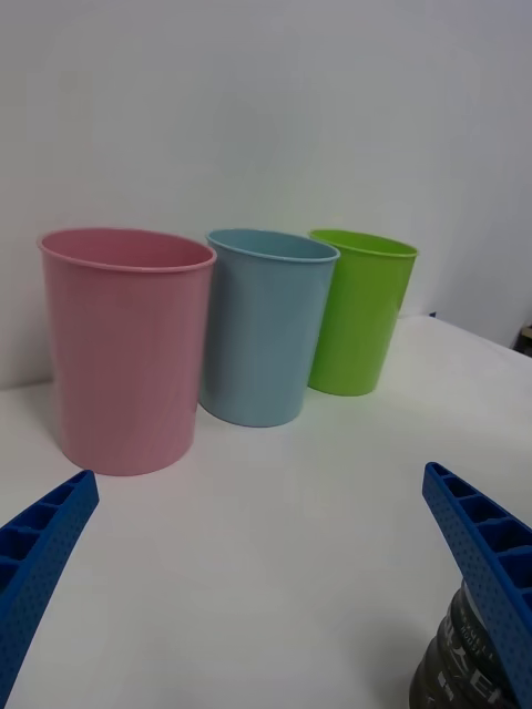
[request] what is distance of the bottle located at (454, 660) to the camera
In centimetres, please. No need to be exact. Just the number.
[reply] 24
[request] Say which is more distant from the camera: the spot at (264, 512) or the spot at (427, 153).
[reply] spot at (427, 153)
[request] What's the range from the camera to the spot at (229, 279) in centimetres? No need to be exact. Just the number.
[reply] 48
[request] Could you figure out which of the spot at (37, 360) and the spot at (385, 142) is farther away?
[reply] spot at (385, 142)
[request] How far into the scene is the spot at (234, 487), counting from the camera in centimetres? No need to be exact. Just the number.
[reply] 46
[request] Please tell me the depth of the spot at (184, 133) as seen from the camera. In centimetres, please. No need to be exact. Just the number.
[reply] 53
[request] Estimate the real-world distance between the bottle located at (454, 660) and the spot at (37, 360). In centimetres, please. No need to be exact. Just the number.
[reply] 53
